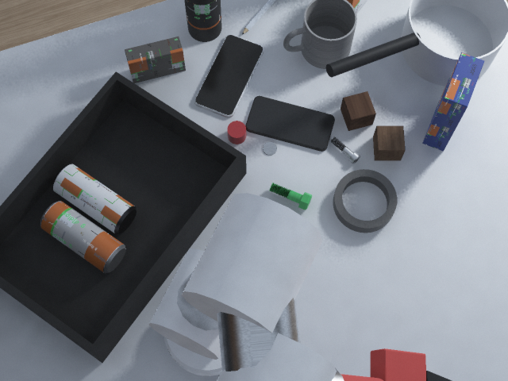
Give the depth of the phone at <290, 123> relative to the camera. Report lengths in metres. Round it.
Roughly 1.4 m from the viewpoint.
what is distance of the bolt at <292, 195> to the camera
Report lengths in metres. Round it.
The depth is 1.4 m.
I'd like the distance from the camera to the coin at <269, 148>. Report lengths in metres. Round it.
Maybe 1.4 m.
So how far away from us is the spot at <144, 286> in this picture? Report lengths in metres. Round it.
The depth is 1.2 m.
Which is further off, the spot at <109, 203> or the spot at <236, 331>?
Looks like the spot at <109, 203>.
The spot at <45, 347> is how far from the camera? Report lengths in metres. Round it.
It's 1.3 m away.
What is the distance between the camera and the spot at <329, 234>? Report lengths in metres. Round it.
That's 1.4 m.
